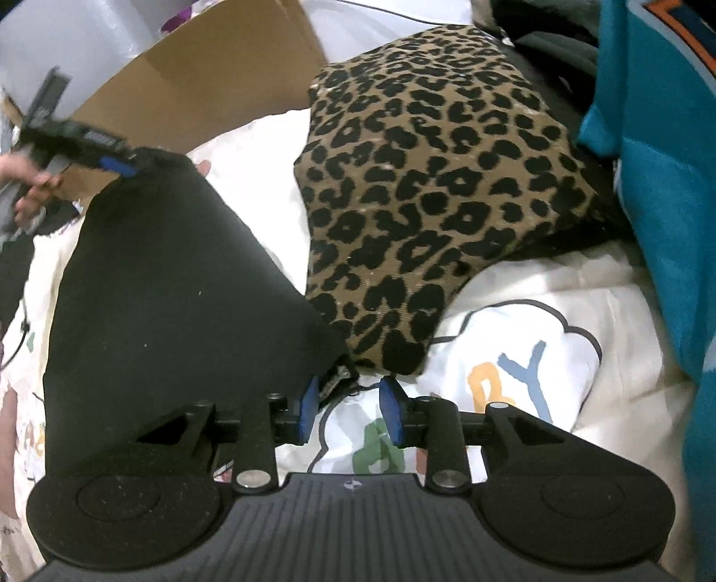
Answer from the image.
more remote of point (454, 46) and point (531, 452): point (454, 46)
lens-to-point (266, 47) distance (centimeters): 32.4
point (454, 46) ↔ point (531, 452) distance (centimeters): 35.0
camera range to point (87, 180) (centimeters): 60.8
point (368, 308) observed depth (centimeters): 20.4
point (252, 353) distance from viewpoint (centimeters): 21.0
sensor-to-point (193, 511) distance (centimeters): 4.5
